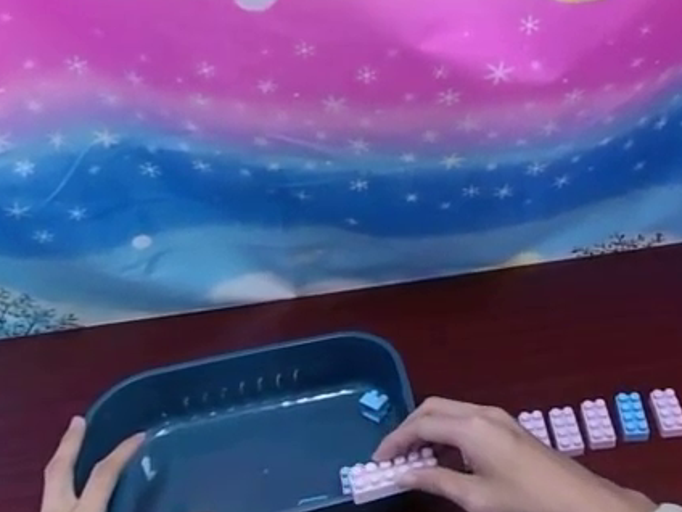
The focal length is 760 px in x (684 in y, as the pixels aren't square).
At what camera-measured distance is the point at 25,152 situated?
24.50 inches

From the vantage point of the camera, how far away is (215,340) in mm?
828

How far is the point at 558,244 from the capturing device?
0.757 metres

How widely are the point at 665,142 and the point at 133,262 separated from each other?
19.87 inches

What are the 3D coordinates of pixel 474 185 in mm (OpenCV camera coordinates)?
(113, -67, 633)

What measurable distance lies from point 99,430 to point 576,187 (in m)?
0.442

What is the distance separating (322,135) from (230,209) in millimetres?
143

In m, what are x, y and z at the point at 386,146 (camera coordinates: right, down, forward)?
(0.035, -0.095, 0.588)

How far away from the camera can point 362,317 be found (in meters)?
0.753

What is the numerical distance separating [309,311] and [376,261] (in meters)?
0.094

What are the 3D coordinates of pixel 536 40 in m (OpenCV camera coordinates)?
(0.136, -0.168, 0.505)

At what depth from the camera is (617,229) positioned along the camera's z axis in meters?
0.754

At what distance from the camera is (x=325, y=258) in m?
0.742

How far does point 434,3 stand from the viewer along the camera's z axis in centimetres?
48.6

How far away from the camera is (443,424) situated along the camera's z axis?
48.8 cm

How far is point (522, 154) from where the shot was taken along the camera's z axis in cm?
60.5
